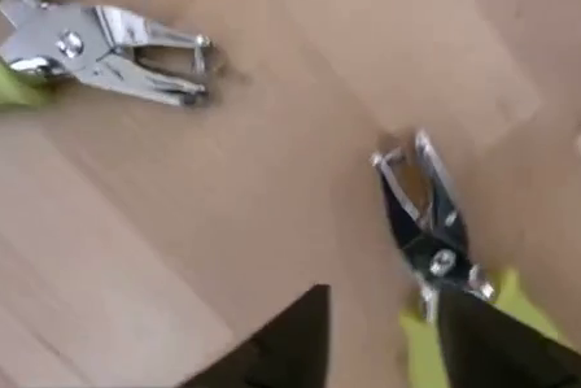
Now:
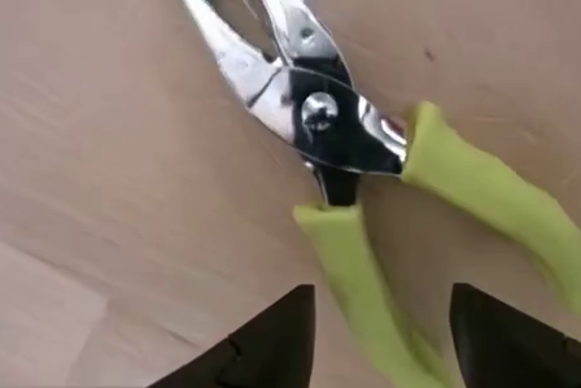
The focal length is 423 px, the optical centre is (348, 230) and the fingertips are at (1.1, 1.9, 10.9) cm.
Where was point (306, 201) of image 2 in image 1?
[409, 314]
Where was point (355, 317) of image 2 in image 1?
out of view
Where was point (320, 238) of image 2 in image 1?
[413, 340]
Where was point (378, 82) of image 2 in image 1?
[484, 248]
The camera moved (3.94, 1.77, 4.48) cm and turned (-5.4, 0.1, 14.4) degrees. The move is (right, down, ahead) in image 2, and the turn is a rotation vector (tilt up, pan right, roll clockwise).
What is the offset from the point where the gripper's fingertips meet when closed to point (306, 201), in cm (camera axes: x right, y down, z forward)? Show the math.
Match in image 1: (409, 314)
Lens distortion: small
Without the rotation = (409, 314) rotated by (5.4, -0.1, -14.4) degrees = (421, 256)
Shift in x = 421 - 306 = 115 px
Pixels from centre = 421 - 348 = 73 px
Depth = (focal length * move right - pixels from centre * move ahead) / shift = (423 * 3.94 - 73 * 4.48) / 115 = (1666.62 - 327.04) / 115 = 1339.58 / 115 = 11.6 cm
Right of the camera = (x - centre x) * depth / focal length = (306 - 348) * 11.6 / 423 = -1.2 cm
Down from the camera = (y - centre y) * depth / focal length = (201 - 230) * 11.6 / 423 = -0.8 cm
From the fingertips = (right, down, depth) - fingertips = (-1.2, -0.8, 11.6) - (1.1, 1.9, 10.9) = (-2.3, -2.7, 0.7) cm
Is that point where the fingertips would close? no
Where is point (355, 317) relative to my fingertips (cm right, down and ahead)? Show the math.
Match in image 1: out of view, so can't triangulate
Depth by eye ~ 11.0 cm
Right of the camera = (x - centre x) * depth / focal length = (355 - 348) * 11.0 / 423 = 0.2 cm
Down from the camera = (y - centre y) * depth / focal length = (317 - 230) * 11.0 / 423 = 2.3 cm
From the fingertips = (right, down, depth) - fingertips = (0.2, 2.3, 11.0) - (1.1, 1.9, 10.9) = (-0.9, 0.4, 0.1) cm
Is that point where the fingertips would close? yes
